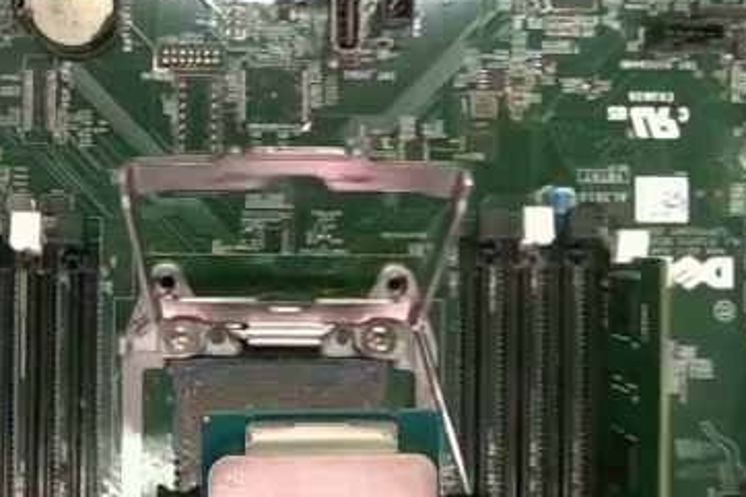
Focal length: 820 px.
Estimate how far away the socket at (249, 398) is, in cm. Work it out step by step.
Physical span: about 4.9 cm
Edge pixels: (172, 426), (364, 359)
Apparent span = sqrt((364 - 172)^2 + (426 - 359)^2) = 203 px
Distance = focal length * physical span / apparent span = 820 * 4.9 / 203 = 19.8 cm
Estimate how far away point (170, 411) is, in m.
0.197
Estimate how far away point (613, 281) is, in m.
0.189
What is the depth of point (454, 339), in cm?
19.9
